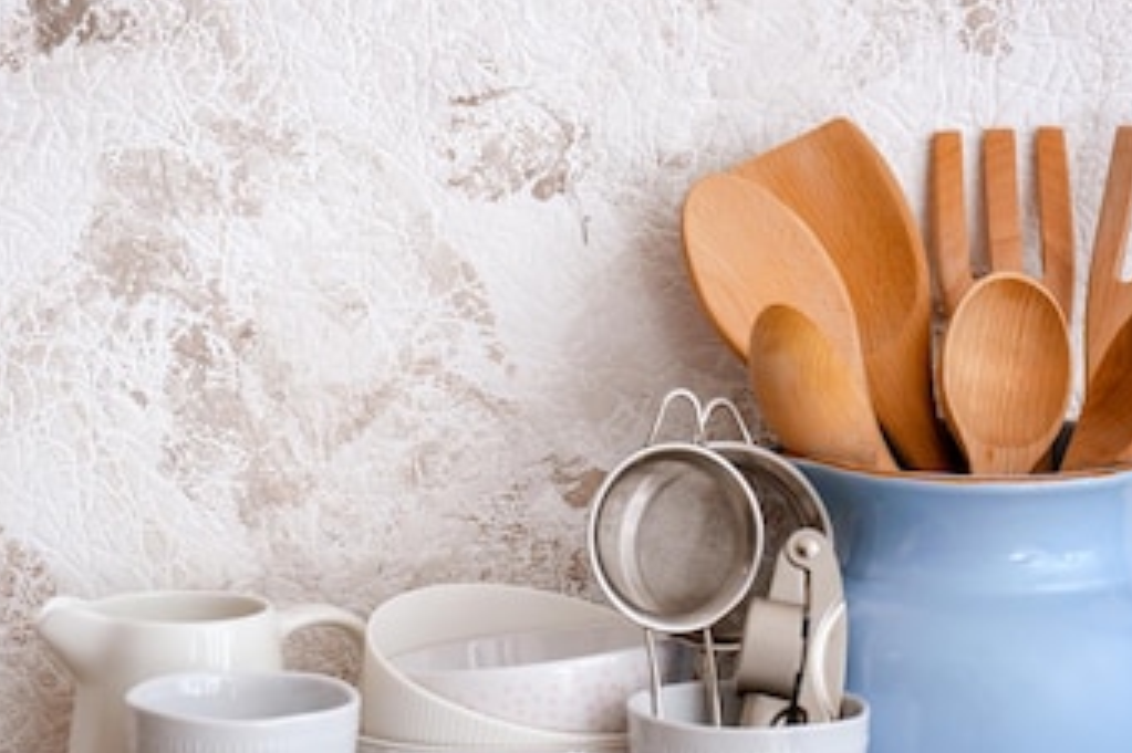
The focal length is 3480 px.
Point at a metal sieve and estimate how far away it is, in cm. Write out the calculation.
Location: (675, 542)
Endpoints: (672, 393), (712, 721)
Apparent size = √((712 − 672)² + (721 − 393)²) = 330 px
Real size ≈ 12.6 cm
Depth = focal length × real size / apparent size = 3480 × 12.6 / 330 = 132.9 cm
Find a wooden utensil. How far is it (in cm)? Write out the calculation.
Location: (868, 270)
Endpoints: (818, 127), (941, 469)
Apparent size = √((941 − 818)² + (469 − 127)²) = 363 px
Real size ≈ 14.8 cm
Depth = focal length × real size / apparent size = 3480 × 14.8 / 363 = 141.9 cm
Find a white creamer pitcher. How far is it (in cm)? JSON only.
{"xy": [131, 661], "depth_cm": 135.9}
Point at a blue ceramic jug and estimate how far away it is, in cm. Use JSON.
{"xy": [1037, 688], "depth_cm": 128.9}
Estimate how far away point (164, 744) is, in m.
1.275
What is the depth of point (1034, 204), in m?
1.435
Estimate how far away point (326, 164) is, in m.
1.443
